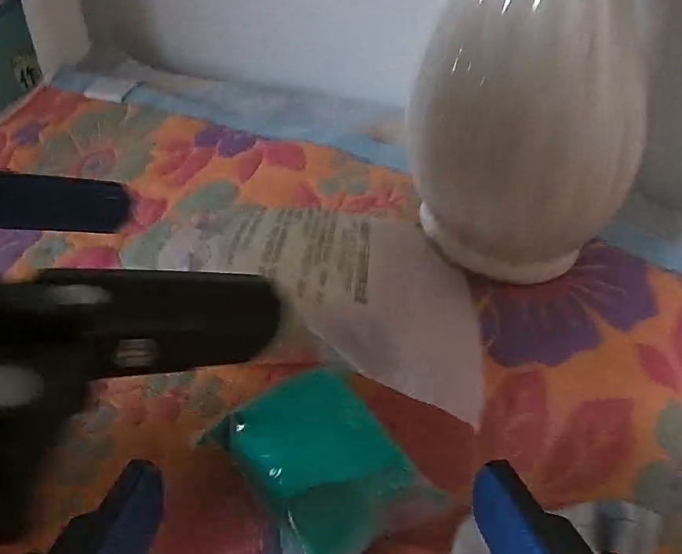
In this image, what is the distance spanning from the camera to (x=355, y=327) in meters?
0.132

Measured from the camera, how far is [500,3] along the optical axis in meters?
0.124

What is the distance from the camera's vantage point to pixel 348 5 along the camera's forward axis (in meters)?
0.264

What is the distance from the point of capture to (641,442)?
133 mm

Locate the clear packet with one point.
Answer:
(363, 285)

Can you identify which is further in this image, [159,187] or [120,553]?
[159,187]

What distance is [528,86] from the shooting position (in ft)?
0.423

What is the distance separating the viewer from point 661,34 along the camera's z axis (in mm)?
185

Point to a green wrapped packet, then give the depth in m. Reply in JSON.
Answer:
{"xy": [324, 473], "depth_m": 0.106}

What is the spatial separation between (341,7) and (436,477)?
0.872 feet

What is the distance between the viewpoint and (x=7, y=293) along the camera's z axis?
58 millimetres

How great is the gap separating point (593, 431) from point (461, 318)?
0.060m

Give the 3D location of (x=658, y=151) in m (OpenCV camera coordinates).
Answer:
(0.181, -0.077, 0.227)

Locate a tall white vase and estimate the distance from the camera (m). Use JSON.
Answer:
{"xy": [528, 96], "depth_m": 0.130}

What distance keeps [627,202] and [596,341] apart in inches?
4.29

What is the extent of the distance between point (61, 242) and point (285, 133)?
0.437 ft

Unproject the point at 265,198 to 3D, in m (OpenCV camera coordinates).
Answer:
(-0.034, -0.037, 0.221)

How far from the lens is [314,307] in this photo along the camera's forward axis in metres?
0.131

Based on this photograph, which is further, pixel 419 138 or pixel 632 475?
pixel 419 138

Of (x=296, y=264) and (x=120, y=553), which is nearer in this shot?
(x=120, y=553)
